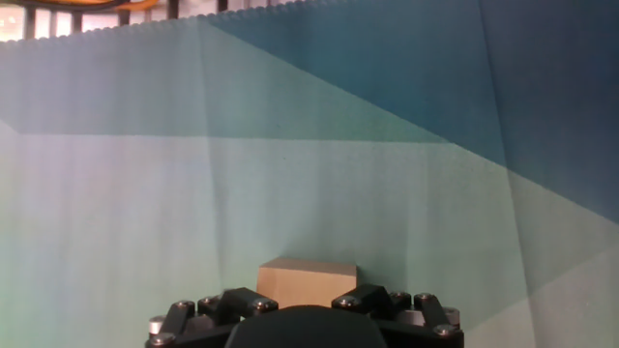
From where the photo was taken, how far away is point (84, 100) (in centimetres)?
34.4

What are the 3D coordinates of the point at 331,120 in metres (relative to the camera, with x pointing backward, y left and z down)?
(-0.326, -0.014, -0.037)

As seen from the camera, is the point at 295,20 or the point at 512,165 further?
the point at 295,20

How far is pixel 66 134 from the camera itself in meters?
0.343

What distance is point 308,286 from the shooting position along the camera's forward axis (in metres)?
0.257

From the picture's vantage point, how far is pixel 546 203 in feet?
1.005

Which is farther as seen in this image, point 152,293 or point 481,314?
point 152,293

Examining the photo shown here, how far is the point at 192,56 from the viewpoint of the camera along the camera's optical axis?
13.39 inches

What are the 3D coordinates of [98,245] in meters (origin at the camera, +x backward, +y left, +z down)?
(-0.332, 0.162, 0.057)

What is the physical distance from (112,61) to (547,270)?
1.171ft

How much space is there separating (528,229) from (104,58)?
34.2cm

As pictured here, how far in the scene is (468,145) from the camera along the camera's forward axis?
1.033 feet

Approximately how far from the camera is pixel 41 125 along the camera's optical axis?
0.346 meters

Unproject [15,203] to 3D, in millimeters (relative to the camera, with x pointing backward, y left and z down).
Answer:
(-341, 231, 26)

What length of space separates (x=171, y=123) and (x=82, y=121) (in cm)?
7.1

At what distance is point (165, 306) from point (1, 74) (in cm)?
23.0

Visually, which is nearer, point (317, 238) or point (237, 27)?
point (317, 238)

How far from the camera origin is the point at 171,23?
0.344 metres

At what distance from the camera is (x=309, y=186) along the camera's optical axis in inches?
12.69

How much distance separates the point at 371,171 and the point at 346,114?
0.047 meters

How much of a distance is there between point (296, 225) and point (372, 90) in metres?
0.115
